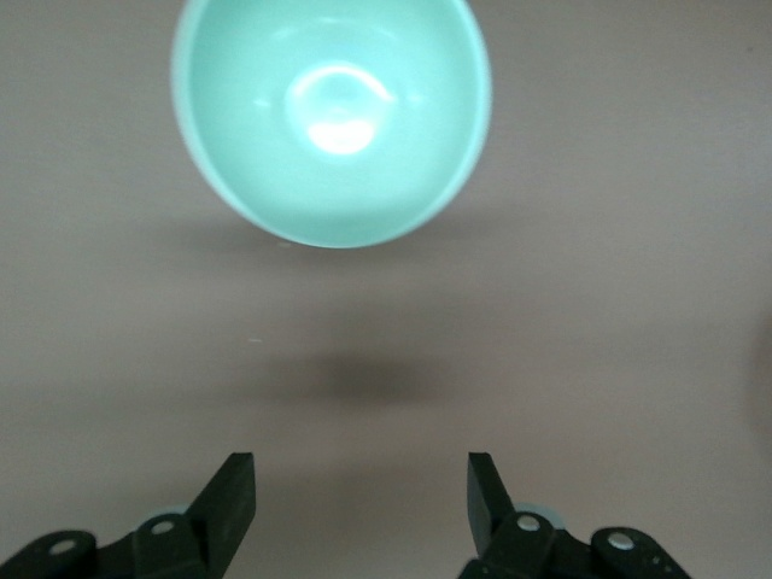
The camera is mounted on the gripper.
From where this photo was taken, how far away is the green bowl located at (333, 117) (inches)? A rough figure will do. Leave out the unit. 10
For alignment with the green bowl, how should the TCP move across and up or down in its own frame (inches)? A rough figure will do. 1 left; 6 up
